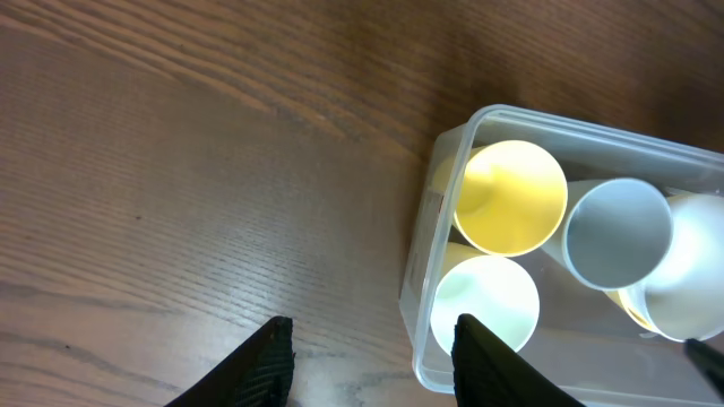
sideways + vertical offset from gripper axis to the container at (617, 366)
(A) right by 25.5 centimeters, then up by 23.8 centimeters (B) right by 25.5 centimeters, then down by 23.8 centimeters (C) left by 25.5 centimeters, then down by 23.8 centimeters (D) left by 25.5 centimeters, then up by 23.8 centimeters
(B)
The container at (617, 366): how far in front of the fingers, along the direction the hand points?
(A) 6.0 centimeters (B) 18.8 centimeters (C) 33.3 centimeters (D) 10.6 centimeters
(B)
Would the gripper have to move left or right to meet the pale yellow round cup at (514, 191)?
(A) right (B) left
(A)
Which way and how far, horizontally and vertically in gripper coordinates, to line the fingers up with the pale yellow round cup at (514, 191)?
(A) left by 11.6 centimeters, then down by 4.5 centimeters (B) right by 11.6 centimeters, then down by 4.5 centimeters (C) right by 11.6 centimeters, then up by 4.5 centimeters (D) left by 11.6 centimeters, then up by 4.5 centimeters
(B)
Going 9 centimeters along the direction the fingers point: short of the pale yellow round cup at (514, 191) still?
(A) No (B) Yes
(B)
